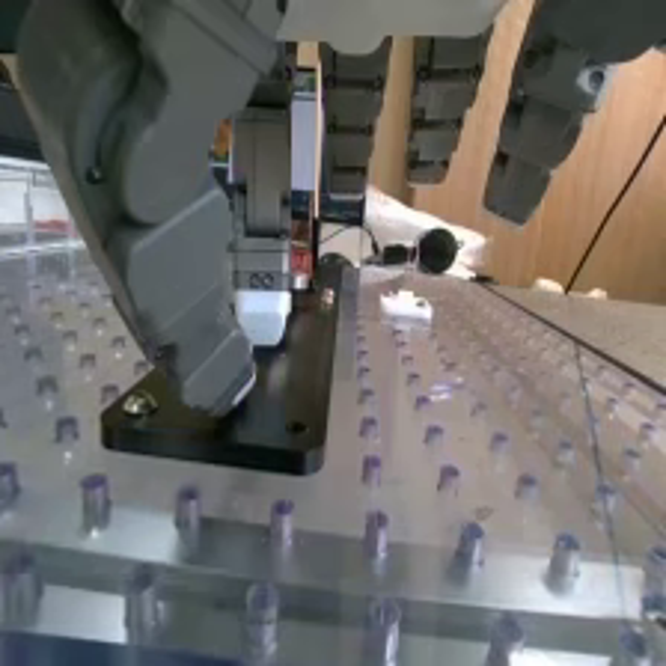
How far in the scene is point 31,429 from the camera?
0.128 m

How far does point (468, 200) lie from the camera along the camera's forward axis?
8.903 feet

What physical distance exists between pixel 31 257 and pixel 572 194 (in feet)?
10.353

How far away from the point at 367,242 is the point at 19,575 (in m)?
1.275

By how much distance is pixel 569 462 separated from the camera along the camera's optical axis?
0.479ft

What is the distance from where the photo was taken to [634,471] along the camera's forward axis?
0.145 metres

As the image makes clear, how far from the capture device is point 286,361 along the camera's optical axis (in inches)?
7.11

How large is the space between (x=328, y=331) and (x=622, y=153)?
332.7 cm

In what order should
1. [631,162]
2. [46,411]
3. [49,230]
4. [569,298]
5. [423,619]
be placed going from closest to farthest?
[423,619]
[46,411]
[49,230]
[569,298]
[631,162]

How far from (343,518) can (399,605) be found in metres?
0.025

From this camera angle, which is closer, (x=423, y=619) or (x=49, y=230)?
(x=423, y=619)

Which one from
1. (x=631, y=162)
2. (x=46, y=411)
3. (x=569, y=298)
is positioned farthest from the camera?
(x=631, y=162)

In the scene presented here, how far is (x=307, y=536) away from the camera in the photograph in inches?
3.98

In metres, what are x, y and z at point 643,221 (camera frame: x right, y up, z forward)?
(2.128, 0.578, 2.804)

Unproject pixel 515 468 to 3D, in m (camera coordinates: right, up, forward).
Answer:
(0.061, -0.035, 0.138)

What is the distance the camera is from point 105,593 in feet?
0.268

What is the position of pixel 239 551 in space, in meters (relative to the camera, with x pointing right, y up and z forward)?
(-0.023, -0.039, 0.095)

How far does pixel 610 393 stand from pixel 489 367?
61 mm

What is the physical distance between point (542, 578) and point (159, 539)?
92 millimetres

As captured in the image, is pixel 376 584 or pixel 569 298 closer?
pixel 376 584

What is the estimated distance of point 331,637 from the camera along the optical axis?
8.0 centimetres

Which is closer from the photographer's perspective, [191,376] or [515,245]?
[191,376]

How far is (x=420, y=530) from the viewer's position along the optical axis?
0.107 m
